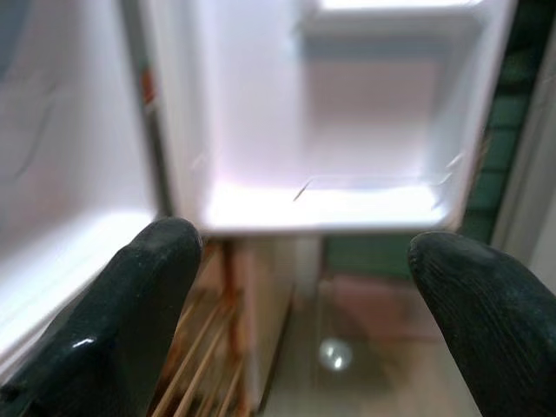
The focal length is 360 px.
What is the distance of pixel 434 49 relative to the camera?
0.381 metres

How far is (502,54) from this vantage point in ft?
1.201

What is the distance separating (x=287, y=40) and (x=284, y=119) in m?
0.087

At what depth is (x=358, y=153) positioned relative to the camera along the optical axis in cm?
44.0

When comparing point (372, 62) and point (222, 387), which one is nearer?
point (372, 62)

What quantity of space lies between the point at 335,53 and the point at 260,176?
0.564ft

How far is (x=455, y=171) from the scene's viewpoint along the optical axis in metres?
0.432

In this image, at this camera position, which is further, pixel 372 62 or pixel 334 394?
pixel 334 394

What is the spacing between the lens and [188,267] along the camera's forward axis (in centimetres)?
8.8

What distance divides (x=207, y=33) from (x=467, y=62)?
11.25 inches

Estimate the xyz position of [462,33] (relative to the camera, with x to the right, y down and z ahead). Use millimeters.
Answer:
(189, -181, 365)

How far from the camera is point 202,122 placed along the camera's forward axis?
412 millimetres

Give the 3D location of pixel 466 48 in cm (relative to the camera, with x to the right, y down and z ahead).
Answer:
(19.9, -17.0, 37.6)

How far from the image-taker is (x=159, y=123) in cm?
43.6

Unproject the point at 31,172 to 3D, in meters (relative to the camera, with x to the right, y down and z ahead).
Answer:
(-0.327, -0.046, 0.464)

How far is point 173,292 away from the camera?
8.0 cm

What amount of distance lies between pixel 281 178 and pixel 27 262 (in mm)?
322

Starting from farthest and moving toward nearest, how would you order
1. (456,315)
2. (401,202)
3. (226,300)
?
(226,300)
(401,202)
(456,315)

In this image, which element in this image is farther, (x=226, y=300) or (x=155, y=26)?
(x=226, y=300)

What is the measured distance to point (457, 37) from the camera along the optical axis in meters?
0.370

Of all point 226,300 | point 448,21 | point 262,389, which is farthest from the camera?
point 262,389

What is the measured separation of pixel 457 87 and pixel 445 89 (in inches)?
0.52

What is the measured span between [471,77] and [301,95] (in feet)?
0.619
